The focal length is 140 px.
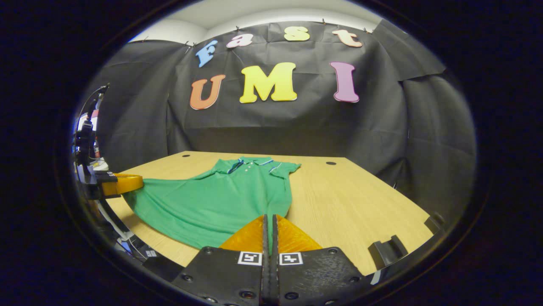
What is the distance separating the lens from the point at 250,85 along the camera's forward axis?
731mm

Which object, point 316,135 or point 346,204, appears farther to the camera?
point 316,135

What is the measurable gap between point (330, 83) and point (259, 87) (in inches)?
16.60

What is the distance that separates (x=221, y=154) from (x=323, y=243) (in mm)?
771

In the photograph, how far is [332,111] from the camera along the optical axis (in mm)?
661

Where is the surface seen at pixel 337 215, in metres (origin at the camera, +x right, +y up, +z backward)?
(0.135, -0.139, -0.240)

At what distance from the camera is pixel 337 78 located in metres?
0.587

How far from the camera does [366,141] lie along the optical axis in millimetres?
652

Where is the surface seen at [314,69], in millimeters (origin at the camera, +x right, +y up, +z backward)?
(248, 597, -630)

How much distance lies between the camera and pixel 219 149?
856mm

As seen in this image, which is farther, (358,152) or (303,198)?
(358,152)

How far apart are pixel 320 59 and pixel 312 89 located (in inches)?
11.31

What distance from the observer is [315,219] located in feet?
0.770

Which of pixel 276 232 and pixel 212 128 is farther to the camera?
pixel 212 128

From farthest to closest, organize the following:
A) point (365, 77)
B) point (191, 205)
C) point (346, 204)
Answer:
1. point (365, 77)
2. point (346, 204)
3. point (191, 205)

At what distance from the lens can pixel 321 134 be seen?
72.6 cm

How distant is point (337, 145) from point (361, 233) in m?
0.649

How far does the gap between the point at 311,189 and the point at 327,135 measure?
471 millimetres

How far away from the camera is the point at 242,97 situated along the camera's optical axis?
752 millimetres

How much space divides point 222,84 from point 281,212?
94.2cm

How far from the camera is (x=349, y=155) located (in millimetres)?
731

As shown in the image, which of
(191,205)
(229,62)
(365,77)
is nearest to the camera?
(191,205)

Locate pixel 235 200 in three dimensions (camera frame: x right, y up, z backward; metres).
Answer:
(-0.087, -0.113, -0.292)
